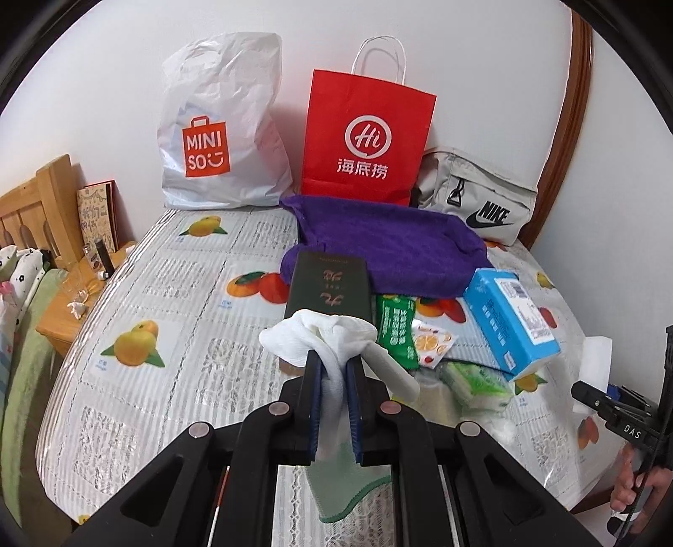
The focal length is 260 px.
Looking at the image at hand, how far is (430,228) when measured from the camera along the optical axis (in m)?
0.501

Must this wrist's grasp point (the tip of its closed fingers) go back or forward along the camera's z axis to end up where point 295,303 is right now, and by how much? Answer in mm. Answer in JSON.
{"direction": "forward", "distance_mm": 96}

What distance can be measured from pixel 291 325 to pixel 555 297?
0.622m

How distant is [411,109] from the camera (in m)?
0.369

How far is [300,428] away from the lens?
7.0 cm

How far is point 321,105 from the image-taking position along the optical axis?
0.369 metres

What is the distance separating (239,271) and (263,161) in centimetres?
19.6

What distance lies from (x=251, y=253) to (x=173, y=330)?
0.164 m

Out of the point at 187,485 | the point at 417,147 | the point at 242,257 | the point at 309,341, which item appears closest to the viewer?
the point at 187,485

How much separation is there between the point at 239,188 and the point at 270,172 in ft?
0.197

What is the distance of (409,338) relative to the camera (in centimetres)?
27.8

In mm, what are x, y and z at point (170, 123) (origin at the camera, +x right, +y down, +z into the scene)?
(-272, -285, 303)

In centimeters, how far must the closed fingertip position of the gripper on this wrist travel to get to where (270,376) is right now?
13.0

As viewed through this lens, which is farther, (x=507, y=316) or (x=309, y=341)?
(x=507, y=316)

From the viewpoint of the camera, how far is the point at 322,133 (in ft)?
1.338

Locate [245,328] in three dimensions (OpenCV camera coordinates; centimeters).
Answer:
(-9.5, 4.0, 27.1)

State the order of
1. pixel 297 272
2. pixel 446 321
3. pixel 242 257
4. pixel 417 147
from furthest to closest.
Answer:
1. pixel 417 147
2. pixel 242 257
3. pixel 446 321
4. pixel 297 272

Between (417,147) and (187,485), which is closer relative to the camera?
(187,485)

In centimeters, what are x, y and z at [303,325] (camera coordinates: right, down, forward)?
(-1.4, 1.6, 12.5)

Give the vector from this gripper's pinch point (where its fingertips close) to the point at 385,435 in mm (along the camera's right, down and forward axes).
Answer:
(16, 8, -62)

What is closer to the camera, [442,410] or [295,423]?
[295,423]

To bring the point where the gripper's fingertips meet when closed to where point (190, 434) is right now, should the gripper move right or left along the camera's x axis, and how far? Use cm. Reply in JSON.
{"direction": "left", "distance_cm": 4.1}

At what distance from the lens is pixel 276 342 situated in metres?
0.125

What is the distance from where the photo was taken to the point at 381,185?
1.566 ft

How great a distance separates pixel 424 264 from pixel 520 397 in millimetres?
255

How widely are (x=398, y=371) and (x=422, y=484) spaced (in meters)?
0.083

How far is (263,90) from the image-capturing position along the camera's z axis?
0.295 metres
